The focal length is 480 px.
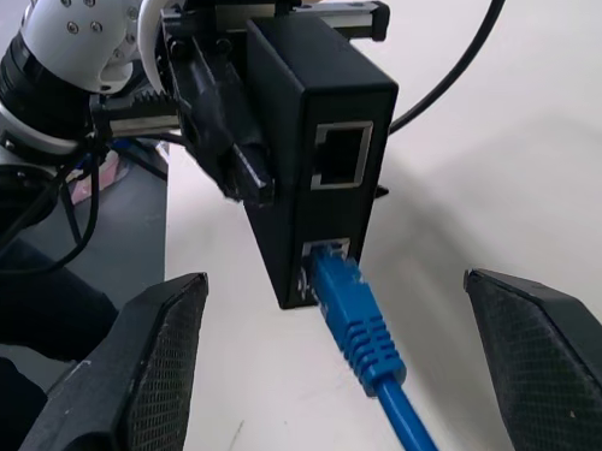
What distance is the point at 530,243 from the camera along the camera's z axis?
222mm

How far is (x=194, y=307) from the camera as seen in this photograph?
0.094m

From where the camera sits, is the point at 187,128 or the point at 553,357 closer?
the point at 553,357

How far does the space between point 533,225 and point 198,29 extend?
177 mm

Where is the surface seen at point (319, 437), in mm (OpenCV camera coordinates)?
(8, 91, 200)

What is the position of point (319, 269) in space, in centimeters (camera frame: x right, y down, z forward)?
(0.4, 1.1, 11.2)

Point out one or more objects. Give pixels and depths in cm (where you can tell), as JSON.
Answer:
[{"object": "box", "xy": [314, 155], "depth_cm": 9.8}, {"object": "blue Ethernet cable", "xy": [363, 330]}]

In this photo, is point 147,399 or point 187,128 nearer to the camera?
point 147,399

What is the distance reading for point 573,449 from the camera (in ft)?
0.211

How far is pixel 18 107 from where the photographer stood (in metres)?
0.241

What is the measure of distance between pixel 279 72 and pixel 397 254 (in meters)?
0.168

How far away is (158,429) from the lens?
0.067 meters

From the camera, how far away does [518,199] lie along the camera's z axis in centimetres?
24.3

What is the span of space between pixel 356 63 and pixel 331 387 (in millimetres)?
155

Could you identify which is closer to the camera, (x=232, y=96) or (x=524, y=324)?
(x=524, y=324)

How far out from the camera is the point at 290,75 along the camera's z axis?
3.78 inches

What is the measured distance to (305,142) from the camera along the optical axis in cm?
9.5

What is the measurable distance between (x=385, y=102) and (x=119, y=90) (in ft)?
0.604
